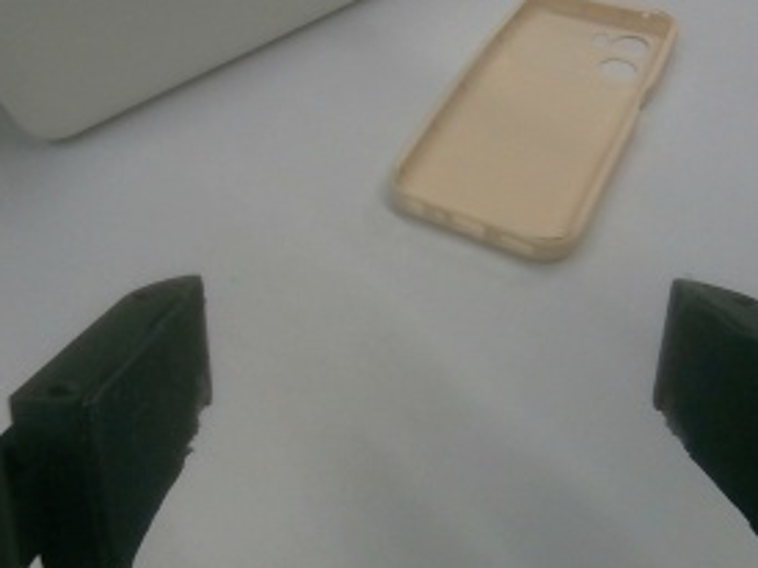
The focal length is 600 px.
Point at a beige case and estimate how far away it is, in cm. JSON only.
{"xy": [541, 114], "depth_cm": 27.2}
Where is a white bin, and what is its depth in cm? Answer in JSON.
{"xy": [152, 20], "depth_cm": 26.8}
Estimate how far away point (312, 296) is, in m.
0.223
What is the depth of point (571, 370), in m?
0.199
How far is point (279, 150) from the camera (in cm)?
27.1
